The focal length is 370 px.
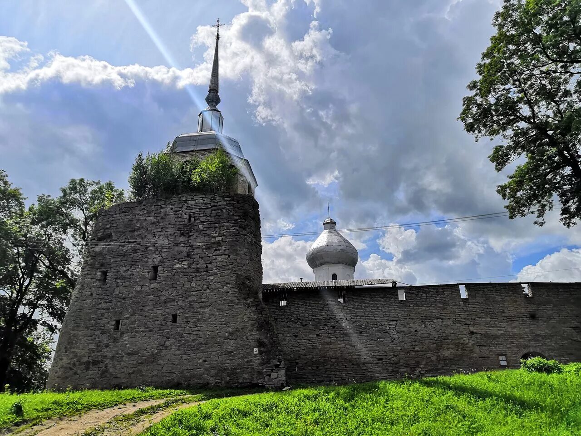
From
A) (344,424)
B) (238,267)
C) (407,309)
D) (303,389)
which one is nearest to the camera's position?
(344,424)

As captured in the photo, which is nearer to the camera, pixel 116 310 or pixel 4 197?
pixel 116 310

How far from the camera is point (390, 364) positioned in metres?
13.5

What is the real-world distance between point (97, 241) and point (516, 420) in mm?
13281

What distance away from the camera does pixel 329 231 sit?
28531 mm

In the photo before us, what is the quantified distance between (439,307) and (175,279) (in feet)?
32.6

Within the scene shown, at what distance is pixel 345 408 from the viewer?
24.3 feet

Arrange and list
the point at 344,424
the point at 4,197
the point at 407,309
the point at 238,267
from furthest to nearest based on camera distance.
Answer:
1. the point at 4,197
2. the point at 407,309
3. the point at 238,267
4. the point at 344,424

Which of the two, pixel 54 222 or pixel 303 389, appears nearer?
pixel 303 389

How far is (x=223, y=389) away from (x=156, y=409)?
92.1 inches

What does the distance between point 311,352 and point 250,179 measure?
1189 cm

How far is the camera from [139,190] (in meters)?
14.5

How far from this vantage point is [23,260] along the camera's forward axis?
1830 cm

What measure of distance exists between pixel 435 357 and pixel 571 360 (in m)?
5.07

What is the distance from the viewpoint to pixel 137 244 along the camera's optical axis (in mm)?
13055

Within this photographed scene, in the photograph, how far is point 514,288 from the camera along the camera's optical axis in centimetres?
1470

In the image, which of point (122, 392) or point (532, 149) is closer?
point (122, 392)

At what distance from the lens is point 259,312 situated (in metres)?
11.5

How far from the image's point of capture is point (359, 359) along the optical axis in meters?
13.5

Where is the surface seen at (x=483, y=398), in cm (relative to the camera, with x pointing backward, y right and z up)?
(-771, 403, -377)

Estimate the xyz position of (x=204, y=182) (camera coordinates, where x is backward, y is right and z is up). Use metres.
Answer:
(-14.20, -3.33, 1.37)

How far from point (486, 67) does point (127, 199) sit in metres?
14.4

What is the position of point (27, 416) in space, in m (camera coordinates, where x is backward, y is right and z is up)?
(-7.73, -5.52, -4.16)
